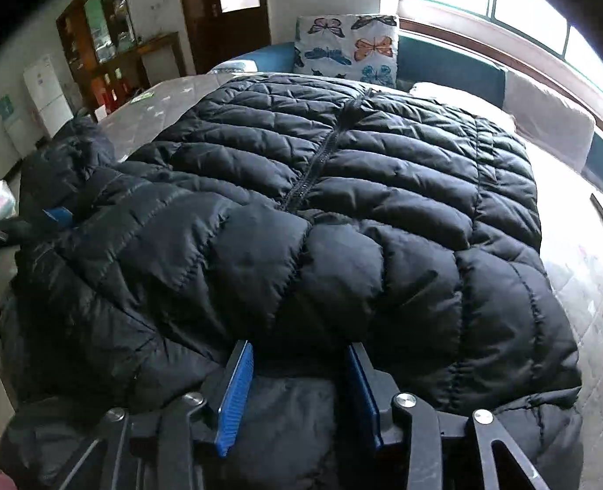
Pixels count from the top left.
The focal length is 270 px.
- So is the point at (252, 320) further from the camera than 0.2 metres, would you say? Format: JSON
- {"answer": false}
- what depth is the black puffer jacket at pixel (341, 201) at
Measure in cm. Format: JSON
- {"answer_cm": 19.0}
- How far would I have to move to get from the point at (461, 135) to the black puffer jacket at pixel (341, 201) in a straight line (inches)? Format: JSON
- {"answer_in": 7.4}
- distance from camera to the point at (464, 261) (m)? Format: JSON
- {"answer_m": 0.129}
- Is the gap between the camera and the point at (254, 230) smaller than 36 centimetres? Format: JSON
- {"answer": true}
